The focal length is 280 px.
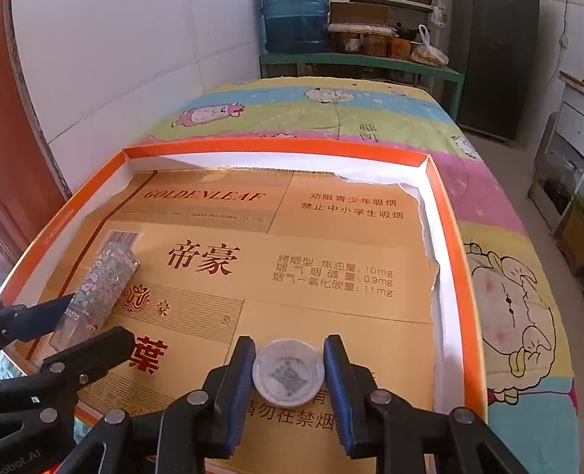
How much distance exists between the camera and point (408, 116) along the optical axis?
1.216 ft

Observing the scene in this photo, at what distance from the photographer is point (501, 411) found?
0.295 ft

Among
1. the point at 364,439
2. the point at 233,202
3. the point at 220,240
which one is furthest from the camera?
the point at 233,202

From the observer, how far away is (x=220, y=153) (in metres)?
0.241

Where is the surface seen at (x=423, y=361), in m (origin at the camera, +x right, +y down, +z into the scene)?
(0.065, 0.059, 0.116)

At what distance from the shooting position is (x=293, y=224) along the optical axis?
18.6 centimetres

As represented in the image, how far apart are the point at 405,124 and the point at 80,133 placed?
1.443ft

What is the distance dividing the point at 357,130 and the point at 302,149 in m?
0.129

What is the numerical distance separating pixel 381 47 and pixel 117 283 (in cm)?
119.7

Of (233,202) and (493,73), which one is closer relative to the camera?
(233,202)

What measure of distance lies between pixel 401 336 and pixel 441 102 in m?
2.432

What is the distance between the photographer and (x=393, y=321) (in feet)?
0.432

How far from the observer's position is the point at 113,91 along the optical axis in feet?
1.040

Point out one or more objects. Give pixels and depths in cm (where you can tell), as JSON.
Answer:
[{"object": "small round clear jar", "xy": [288, 371]}, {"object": "cartoon cloth", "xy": [517, 299], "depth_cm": 13.7}, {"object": "blue water jug", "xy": [294, 8]}]

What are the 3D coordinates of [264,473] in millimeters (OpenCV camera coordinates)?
(-11, 96, 83)

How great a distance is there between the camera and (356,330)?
12.9 cm

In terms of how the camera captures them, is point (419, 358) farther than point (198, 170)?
No

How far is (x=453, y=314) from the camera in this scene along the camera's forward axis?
12.0cm
